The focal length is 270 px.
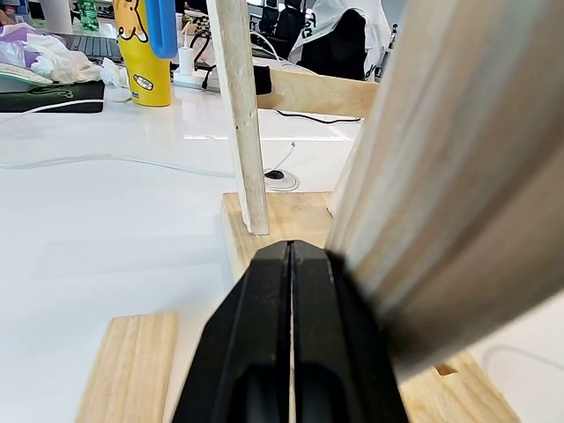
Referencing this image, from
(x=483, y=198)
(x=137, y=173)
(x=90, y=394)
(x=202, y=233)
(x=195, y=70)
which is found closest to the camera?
(x=483, y=198)

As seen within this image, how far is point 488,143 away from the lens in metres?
0.050

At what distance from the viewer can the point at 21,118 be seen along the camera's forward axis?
1.216ft

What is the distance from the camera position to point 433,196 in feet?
0.181

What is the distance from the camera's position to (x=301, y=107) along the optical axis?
0.196m

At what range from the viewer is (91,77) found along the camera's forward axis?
0.535 m

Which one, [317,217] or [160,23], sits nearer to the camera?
[317,217]

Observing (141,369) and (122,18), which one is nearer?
(141,369)

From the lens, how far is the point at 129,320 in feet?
0.512

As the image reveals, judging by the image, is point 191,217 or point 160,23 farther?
point 160,23

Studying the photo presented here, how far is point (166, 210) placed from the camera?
26.9 cm

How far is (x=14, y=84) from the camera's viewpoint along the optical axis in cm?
43.6

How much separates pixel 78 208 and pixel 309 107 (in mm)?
227

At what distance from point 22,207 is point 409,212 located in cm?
31.7

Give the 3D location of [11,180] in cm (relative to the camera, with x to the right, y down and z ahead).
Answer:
(-27.4, -5.1, 26.2)

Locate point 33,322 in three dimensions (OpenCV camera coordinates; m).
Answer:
(-0.157, 0.056, 0.164)

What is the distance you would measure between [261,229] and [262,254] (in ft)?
0.460

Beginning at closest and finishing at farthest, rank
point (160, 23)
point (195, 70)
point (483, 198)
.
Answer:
point (483, 198)
point (160, 23)
point (195, 70)

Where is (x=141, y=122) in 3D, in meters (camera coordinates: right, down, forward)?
(-0.234, -0.174, 0.428)

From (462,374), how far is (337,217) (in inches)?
5.96

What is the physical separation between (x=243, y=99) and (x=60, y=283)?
179 mm

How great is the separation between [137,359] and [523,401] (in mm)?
248

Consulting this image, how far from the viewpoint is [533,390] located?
186mm
